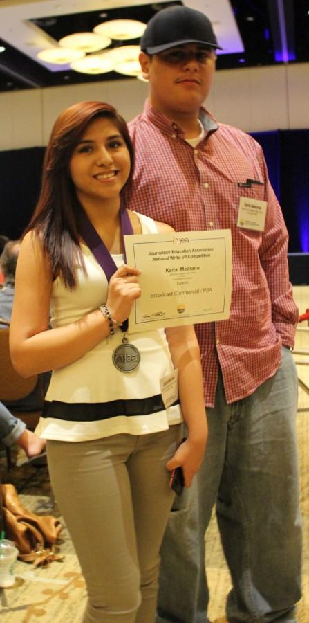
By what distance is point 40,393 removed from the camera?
10.7 feet

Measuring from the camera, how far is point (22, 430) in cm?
311

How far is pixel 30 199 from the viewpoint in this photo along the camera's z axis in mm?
13727

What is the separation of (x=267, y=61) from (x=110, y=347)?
11998mm

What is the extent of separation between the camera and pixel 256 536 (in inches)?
74.9

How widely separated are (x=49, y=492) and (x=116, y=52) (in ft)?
24.1

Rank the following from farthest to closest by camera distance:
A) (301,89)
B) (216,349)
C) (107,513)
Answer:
1. (301,89)
2. (216,349)
3. (107,513)

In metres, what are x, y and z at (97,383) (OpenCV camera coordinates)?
(-0.11, 0.14, 1.34)

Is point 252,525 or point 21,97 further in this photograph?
point 21,97

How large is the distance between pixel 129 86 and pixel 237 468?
1226 cm

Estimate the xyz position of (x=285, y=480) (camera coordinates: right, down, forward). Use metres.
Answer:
(0.36, 0.46, 1.86)

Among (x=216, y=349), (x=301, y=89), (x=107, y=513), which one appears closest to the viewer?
(x=107, y=513)

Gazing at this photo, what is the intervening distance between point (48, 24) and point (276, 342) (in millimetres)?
8974

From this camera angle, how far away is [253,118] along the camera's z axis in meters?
12.8

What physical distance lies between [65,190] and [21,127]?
13.2 m

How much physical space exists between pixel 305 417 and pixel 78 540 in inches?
128

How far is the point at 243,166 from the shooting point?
184cm

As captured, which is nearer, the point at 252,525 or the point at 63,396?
the point at 63,396

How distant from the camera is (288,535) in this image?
74.2 inches

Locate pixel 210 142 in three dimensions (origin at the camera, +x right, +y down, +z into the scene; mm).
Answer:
(151, -453, 1821)

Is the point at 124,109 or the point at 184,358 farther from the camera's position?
the point at 124,109

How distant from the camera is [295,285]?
442 inches

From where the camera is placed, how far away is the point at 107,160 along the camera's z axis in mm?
1384
